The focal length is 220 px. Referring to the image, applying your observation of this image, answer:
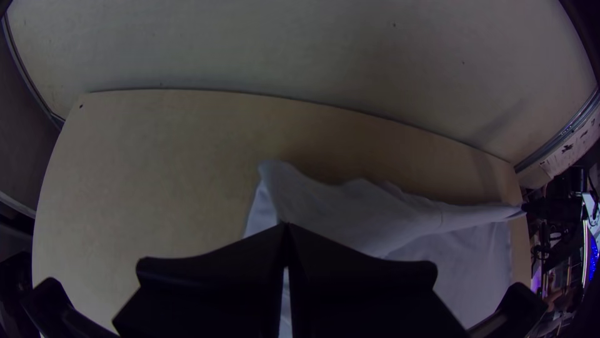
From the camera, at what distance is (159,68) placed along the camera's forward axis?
0.772 ft

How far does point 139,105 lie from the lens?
0.23m

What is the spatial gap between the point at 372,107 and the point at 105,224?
398 mm

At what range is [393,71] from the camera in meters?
0.25

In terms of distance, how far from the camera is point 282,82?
0.28 m

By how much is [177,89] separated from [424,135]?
0.43 metres

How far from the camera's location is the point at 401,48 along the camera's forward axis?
0.22m

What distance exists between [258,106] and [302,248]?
236 mm

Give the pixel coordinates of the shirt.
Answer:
(350,213)

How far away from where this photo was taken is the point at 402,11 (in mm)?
169

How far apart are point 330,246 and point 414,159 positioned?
320mm

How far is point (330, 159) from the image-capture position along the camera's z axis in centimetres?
26.4

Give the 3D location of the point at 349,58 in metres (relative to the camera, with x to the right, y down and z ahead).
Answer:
(0.081, -0.144, 0.241)

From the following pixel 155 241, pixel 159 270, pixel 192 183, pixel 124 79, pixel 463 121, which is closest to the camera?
pixel 159 270

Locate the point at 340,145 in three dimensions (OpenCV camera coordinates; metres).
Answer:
(0.071, -0.034, 0.278)

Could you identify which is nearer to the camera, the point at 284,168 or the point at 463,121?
the point at 284,168

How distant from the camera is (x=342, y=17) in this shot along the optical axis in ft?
0.62

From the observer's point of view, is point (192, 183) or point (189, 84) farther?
point (189, 84)
